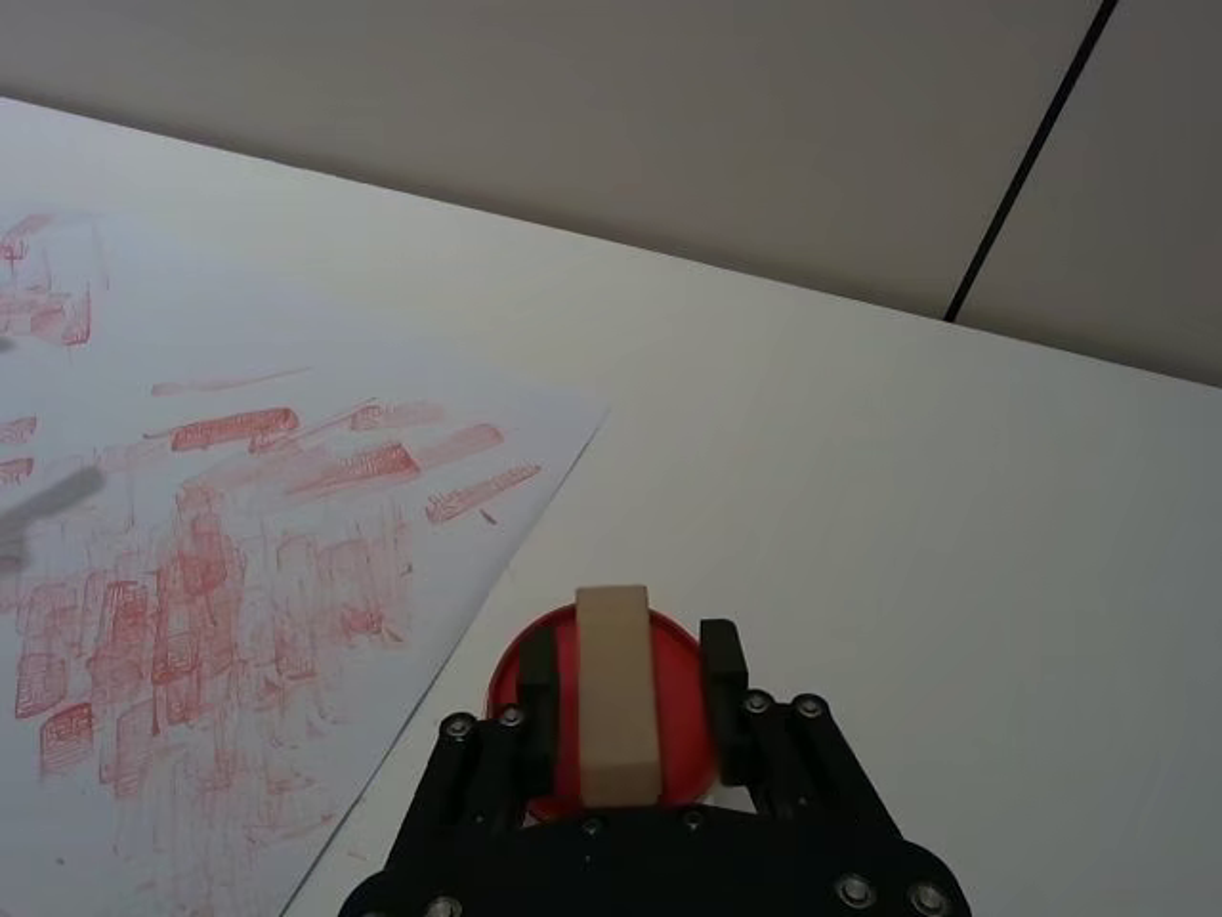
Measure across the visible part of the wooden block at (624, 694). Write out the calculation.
Physical span ≈ 1.6 cm
Opposite edges: (579, 697), (655, 693)
Apparent span = √((655 − 579)² + (697 − 693)²) = 76 px
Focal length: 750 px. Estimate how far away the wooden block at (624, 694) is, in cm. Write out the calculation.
Distance from the camera = focal length × physical span ÷ apparent span = 750 × 1.6 ÷ 76 = 15.8 cm
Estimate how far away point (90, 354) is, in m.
0.282
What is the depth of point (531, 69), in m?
0.316
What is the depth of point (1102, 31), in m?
0.235
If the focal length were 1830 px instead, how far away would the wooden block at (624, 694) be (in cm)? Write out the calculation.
Distance from the camera = focal length × physical span ÷ apparent span = 1830 × 1.6 ÷ 76 = 38.5 cm
